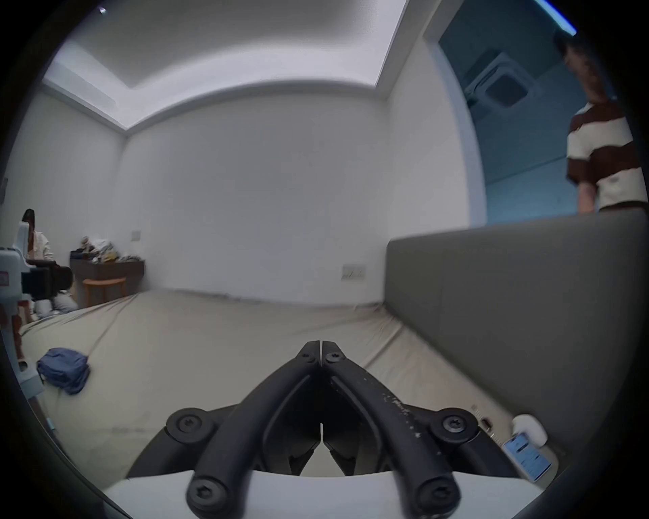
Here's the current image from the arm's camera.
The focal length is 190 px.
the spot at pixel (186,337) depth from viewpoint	65.5 centimetres
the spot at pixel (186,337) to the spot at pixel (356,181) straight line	148.1 centimetres
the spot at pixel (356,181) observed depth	140.8 centimetres
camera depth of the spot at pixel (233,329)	83.5 centimetres
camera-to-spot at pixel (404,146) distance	114.2 centimetres
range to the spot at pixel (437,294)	70.3 centimetres
